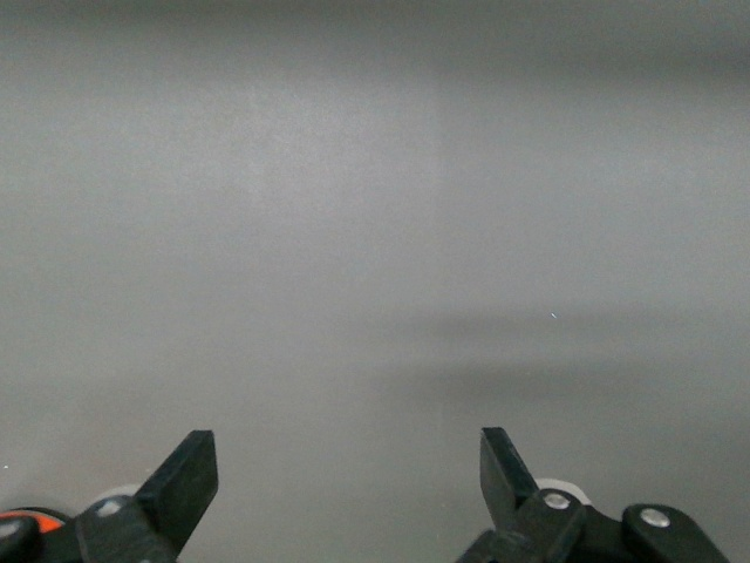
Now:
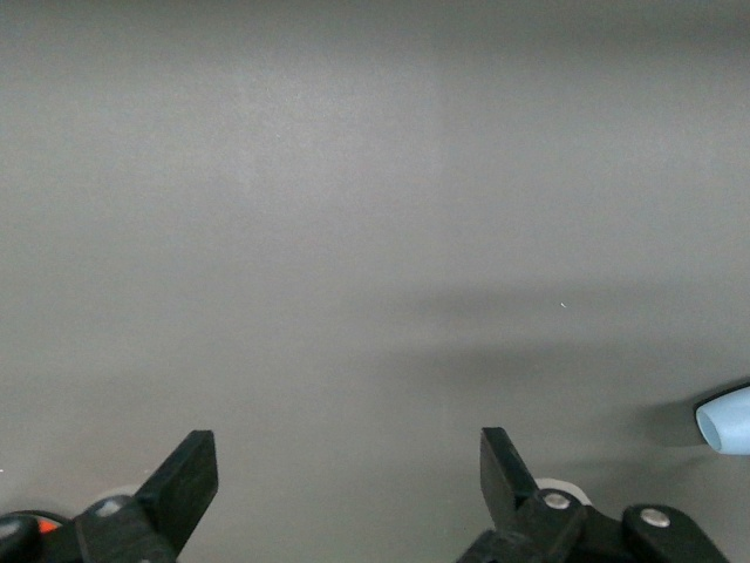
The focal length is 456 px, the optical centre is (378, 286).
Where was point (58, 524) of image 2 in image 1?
[59, 522]
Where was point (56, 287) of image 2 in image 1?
[69, 288]
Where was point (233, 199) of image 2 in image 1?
[242, 208]
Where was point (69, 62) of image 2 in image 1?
[93, 77]
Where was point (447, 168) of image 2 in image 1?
[445, 183]
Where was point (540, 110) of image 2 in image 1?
[534, 131]
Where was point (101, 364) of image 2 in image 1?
[108, 363]
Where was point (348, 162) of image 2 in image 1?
[352, 175]
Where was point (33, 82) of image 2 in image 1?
[58, 95]
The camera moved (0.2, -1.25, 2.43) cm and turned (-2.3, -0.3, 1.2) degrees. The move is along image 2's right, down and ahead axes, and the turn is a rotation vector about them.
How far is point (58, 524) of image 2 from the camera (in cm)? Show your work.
In image 1: (59, 522)
Lens distortion: small
Without the rotation = (59, 522) rotated by (2.3, 0.3, -1.2) degrees = (74, 505)
Parallax in y = 505 - 524 = -19 px
Pixels from centre = 505 - 286 = 219 px
Depth = (focal length · move down - pixels from centre · move ahead) / parallax = (456 · (-1.25) - 219 · 2.43) / (-19) = (-570 - 532.17) / (-19) = -1102.17 / (-19) = 58.0 cm
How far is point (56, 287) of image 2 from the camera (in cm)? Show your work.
In image 1: (69, 288)
Lens distortion: small
Without the rotation = (69, 288) rotated by (2.3, 0.3, -1.2) degrees = (72, 276)
Parallax in x = 72 - 56 = 16 px
Pixels from centre = 72 - 378 = -306 px
Depth = (focal length · move right - pixels from centre · move ahead) / parallax = (456 · 0.2 - (-306) · 2.43) / 16 = (91.2 - (-743.58)) / 16 = 834.78 / 16 = 52.2 cm
